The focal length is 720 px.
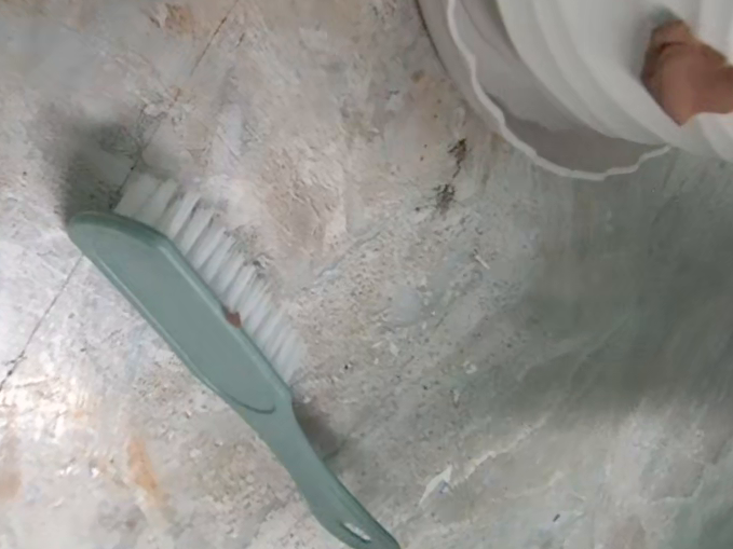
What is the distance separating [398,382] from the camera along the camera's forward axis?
0.281m

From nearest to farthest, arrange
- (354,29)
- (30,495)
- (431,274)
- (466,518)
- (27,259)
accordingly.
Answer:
1. (27,259)
2. (30,495)
3. (354,29)
4. (431,274)
5. (466,518)

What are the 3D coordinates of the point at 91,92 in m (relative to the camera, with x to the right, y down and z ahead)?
(-0.068, -0.042, 0.167)

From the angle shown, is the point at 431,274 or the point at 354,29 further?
the point at 431,274

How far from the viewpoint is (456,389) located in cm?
30.5

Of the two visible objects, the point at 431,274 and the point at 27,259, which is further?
the point at 431,274

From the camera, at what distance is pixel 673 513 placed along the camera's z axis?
48.1cm

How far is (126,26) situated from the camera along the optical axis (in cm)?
16.9

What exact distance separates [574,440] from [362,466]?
0.139 meters

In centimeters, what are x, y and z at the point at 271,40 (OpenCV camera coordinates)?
(-2.8, -6.3, 20.1)

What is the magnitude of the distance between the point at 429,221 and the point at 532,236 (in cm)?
6.1

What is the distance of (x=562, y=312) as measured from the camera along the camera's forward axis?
342 millimetres

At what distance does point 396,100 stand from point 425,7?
2.9 cm

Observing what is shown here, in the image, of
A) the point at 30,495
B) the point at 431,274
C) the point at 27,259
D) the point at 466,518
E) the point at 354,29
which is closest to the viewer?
the point at 27,259

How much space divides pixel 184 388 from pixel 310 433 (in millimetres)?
57

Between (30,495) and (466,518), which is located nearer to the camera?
(30,495)

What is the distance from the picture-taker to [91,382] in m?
0.192

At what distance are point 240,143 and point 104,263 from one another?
5.1 centimetres

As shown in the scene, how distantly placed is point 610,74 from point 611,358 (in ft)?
0.665

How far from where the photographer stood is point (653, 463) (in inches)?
17.54

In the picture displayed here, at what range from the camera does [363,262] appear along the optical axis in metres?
0.251

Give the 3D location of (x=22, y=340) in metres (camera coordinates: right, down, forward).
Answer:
(-0.088, 0.016, 0.174)

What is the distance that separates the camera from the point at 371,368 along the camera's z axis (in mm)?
269
